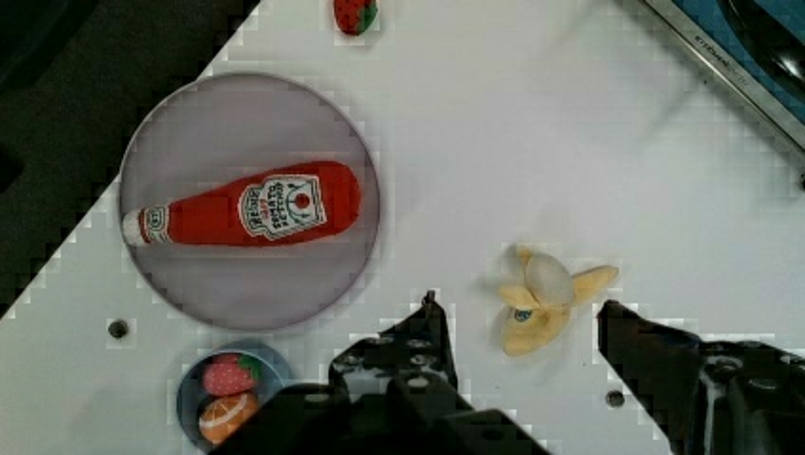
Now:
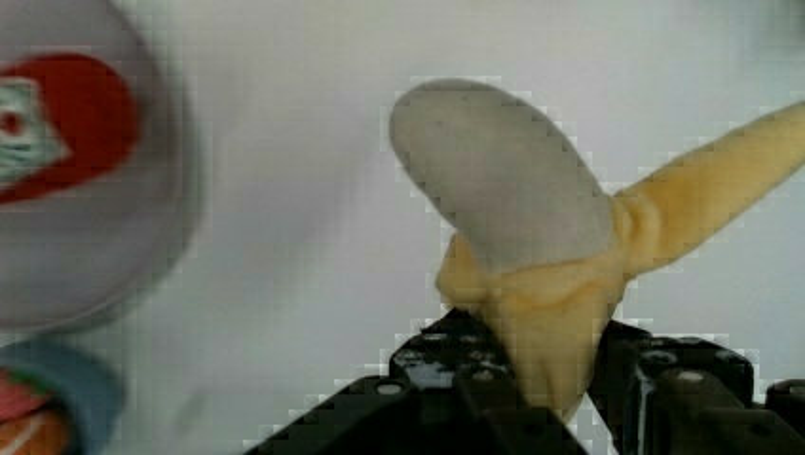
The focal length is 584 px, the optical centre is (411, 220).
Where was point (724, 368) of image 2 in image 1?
on the gripper
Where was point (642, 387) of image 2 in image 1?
on the gripper
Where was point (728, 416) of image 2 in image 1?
on the gripper
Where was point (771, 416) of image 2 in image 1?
on the gripper
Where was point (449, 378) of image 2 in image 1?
on the gripper
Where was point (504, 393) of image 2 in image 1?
on the gripper
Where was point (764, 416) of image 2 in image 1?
on the gripper
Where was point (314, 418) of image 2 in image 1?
on the gripper
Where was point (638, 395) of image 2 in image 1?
on the gripper
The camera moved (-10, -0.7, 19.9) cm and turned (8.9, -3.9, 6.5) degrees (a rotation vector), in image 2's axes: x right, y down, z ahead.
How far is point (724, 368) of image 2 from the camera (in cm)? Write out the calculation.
Match in image 1: it moves with the camera, so can't triangulate
Estimated depth: about 11.9 cm
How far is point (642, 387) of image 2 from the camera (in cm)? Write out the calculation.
Match in image 1: it moves with the camera, so can't triangulate
Estimated depth: about 12.4 cm
